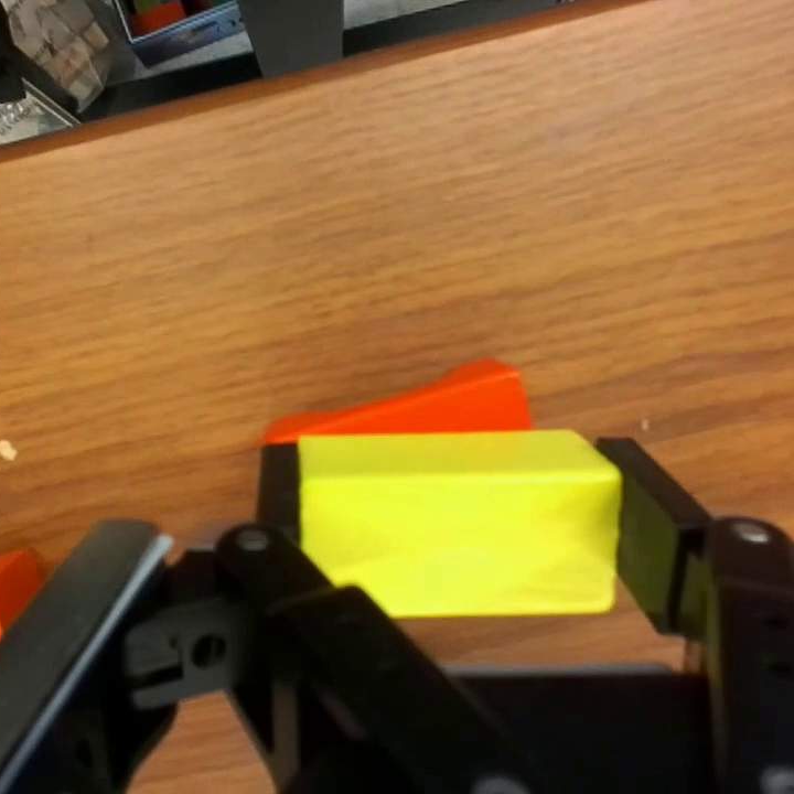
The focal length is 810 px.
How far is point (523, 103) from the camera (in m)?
0.20
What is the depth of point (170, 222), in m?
0.20
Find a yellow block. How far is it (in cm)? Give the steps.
Location: (458, 522)
Edge pixels: (459, 433), (462, 614)
Apparent size = sqrt((462 - 459)**2 + (614 - 433)**2) = 181 px
Physical size ~ 3.6 cm
Distance from the camera = focal length * physical size / apparent size = 810 * 3.6 / 181 = 16.1 cm
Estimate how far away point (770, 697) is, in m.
0.08
